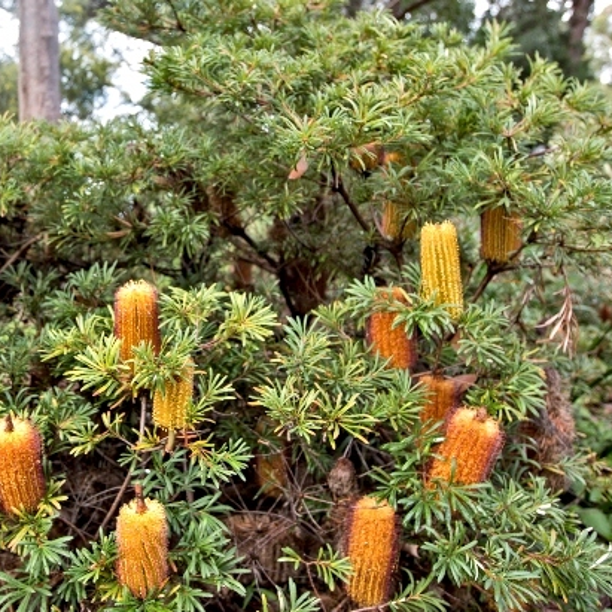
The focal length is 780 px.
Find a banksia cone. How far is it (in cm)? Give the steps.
Location: (142, 547)
Edge pixels: (139, 493), (142, 597)
Span in the image = sqrt((142 - 139)**2 + (597 - 493)**2) = 104 px
Physical span ~ 14.5 cm
Depth = focal length * physical span / span in the image = 780 * 14.5 / 104 = 108.8 cm
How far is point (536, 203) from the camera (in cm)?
128.7
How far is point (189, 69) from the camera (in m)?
1.431
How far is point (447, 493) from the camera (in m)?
1.171
